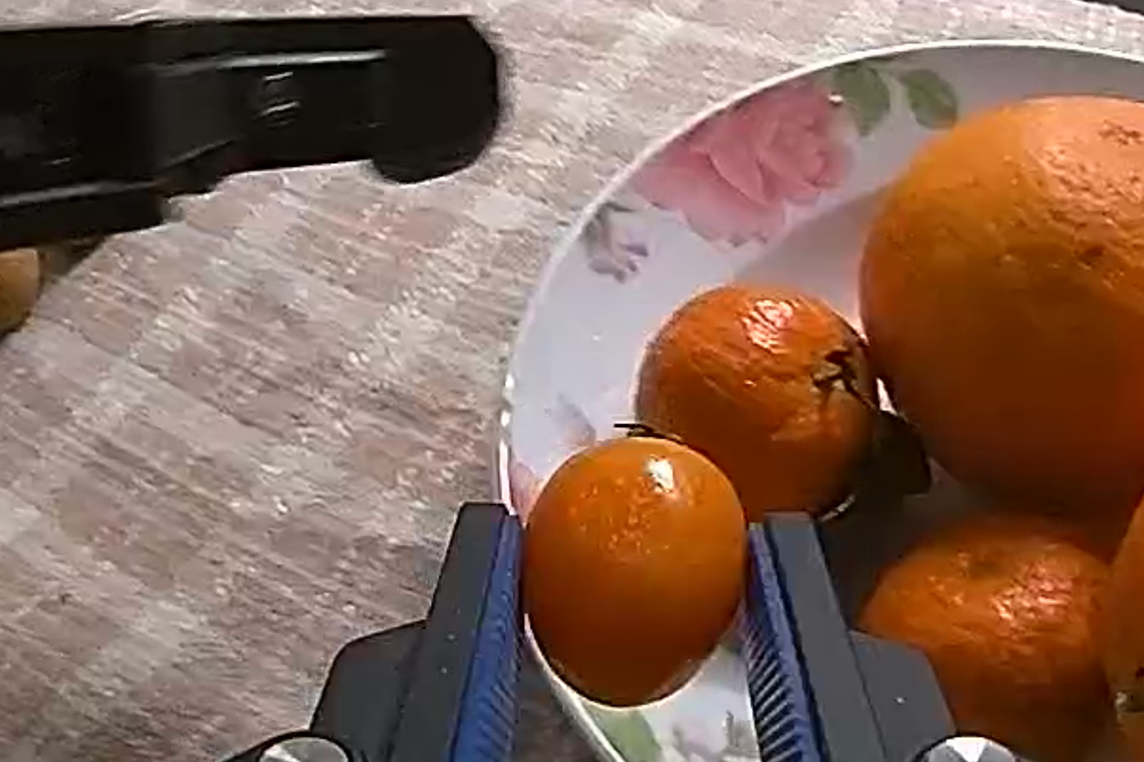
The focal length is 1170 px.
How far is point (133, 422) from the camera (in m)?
0.225
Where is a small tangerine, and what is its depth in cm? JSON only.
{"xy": [633, 571], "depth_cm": 11.3}
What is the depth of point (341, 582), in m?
0.195
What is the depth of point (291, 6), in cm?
33.0
